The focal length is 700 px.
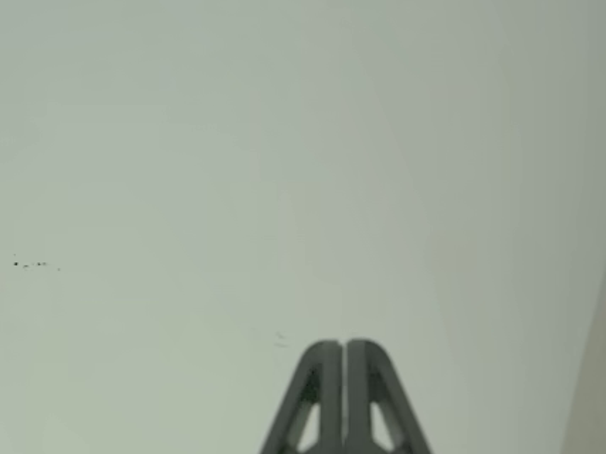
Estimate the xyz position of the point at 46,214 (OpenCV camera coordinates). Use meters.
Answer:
(-0.188, -0.008, 0.521)

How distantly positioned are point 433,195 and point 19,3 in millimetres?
302

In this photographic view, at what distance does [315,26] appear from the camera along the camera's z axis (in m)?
0.477

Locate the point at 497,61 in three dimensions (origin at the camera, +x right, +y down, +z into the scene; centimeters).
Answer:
(13.1, -11.1, 47.8)

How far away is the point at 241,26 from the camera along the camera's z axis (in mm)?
473

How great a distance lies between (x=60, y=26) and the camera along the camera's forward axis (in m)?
0.472

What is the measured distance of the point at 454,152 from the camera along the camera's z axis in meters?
0.500

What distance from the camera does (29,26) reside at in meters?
0.472

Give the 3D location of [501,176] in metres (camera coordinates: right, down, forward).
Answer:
(0.143, -0.036, 0.503)

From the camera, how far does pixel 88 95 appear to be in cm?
48.6

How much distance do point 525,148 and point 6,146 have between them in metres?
0.364

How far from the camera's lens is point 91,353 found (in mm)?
568

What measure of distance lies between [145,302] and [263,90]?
0.191 meters

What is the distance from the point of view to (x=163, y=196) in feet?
1.681

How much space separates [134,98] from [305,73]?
117 mm

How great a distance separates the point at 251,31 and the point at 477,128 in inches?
6.55

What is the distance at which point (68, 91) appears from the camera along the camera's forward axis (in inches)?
19.11
